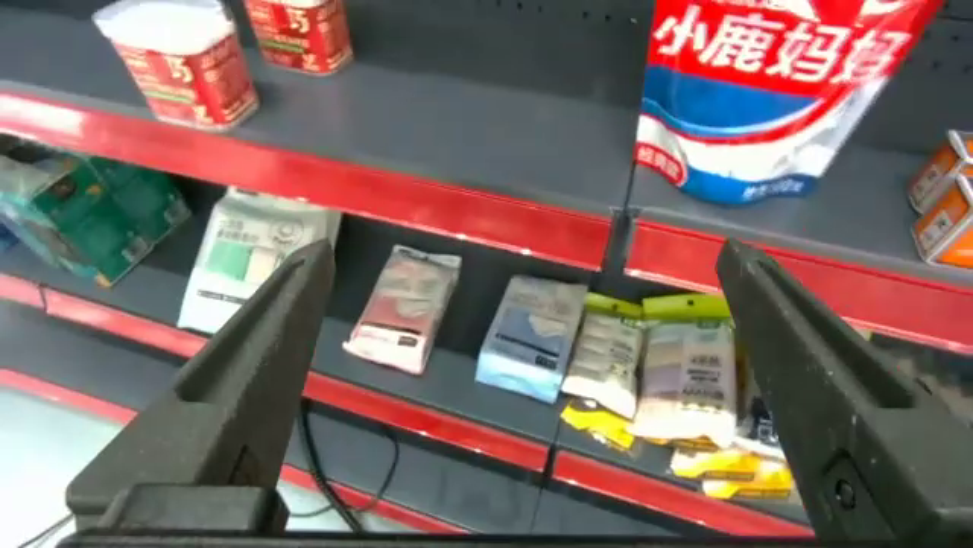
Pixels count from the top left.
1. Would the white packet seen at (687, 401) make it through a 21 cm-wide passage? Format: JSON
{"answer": true}
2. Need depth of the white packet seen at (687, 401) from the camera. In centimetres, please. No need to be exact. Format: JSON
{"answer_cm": 61}
